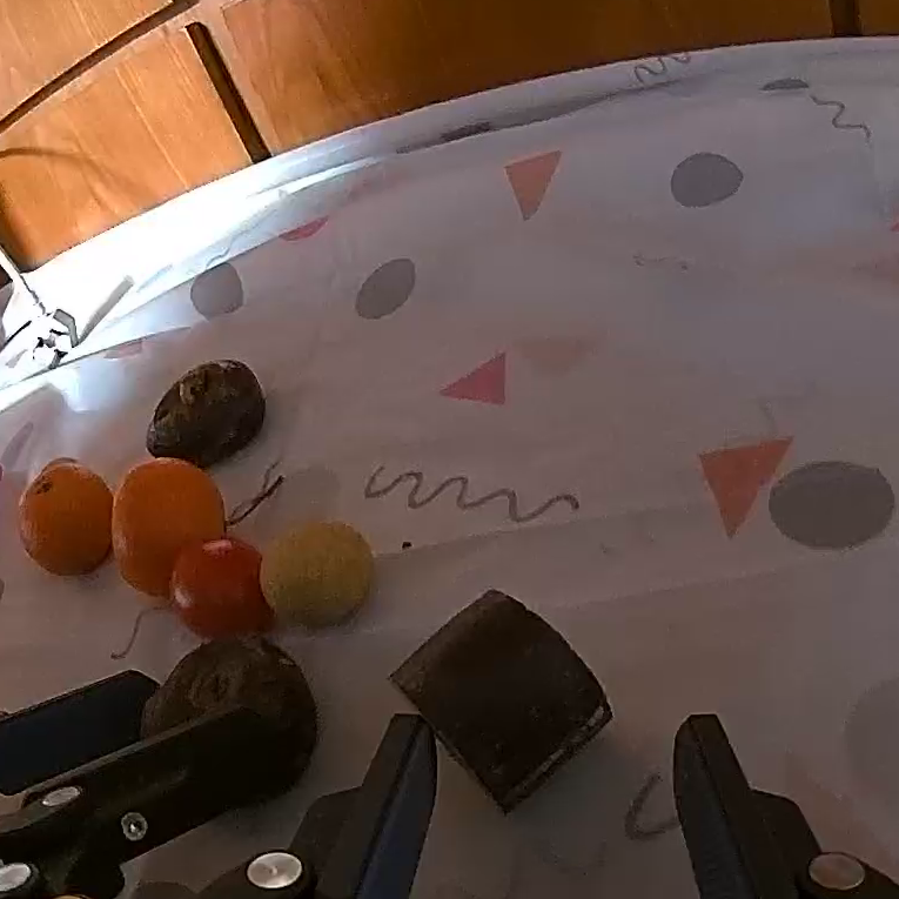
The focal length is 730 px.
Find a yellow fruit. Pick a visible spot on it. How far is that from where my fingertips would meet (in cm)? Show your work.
Where the fingertips would meet: pixel (559, 737), depth ≈ 12.9 cm
Yellow fruit: pixel (317, 570), depth ≈ 16.9 cm
Ahead = object depth − fingertip depth = 16.9 − 12.9 = 4.0 cm
Right of the fingertips ≈ -5.8 cm
Down from the fingertips ≈ -2.9 cm
Distance = √(ahead² + right² + down²) = √(4.0² + (-5.8)² + (-2.9)²) = 7.6 cm
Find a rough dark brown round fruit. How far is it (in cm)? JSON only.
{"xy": [213, 411], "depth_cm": 23.2}
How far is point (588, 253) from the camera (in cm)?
26.1
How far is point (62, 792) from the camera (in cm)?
9.2
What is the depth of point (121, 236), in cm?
41.3
